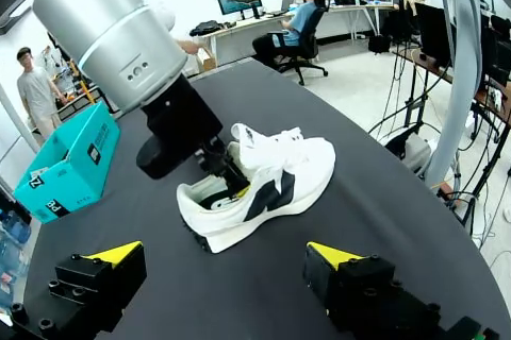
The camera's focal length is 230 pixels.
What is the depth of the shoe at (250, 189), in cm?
37.4
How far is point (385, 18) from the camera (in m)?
2.619
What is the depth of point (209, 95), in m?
0.836
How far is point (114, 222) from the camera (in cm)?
46.8
